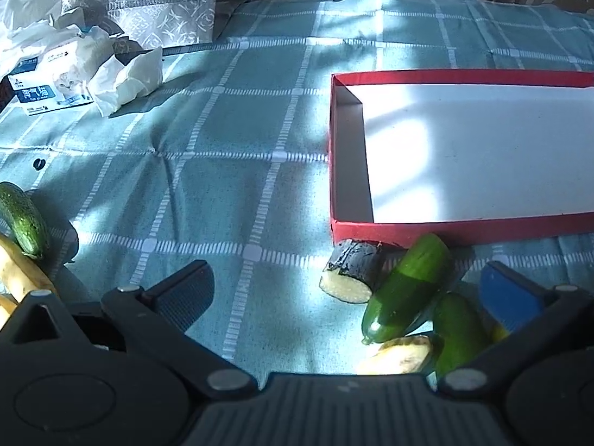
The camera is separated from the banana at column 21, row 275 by 22 centimeters.
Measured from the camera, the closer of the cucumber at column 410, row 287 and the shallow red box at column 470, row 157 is the cucumber.
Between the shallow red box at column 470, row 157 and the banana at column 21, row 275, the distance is 39 centimeters.
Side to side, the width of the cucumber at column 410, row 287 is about 3 centimeters.
